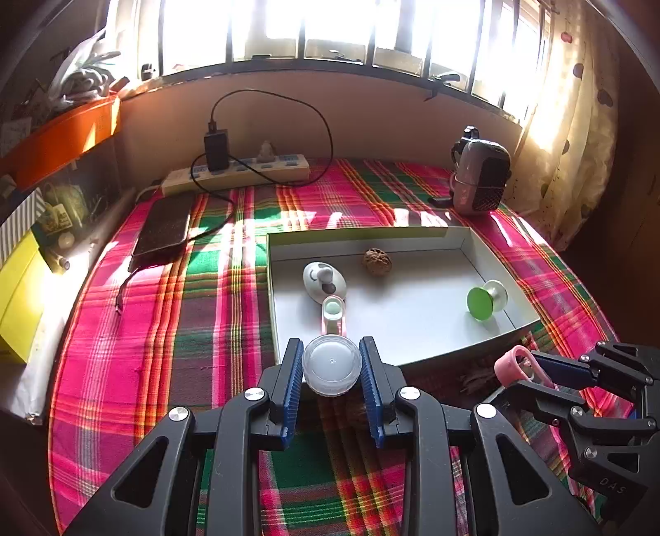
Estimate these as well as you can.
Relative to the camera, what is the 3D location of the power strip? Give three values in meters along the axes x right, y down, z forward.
[-0.151, -0.171, 0.362]
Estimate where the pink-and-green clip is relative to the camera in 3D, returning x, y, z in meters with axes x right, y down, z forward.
[0.003, 0.026, 0.185]
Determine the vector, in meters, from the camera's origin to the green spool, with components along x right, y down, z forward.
[0.143, 0.022, 0.211]
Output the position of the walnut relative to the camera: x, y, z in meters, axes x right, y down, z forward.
[0.043, -0.018, 0.233]
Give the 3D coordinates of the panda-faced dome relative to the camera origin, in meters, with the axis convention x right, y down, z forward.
[-0.005, 0.000, 0.211]
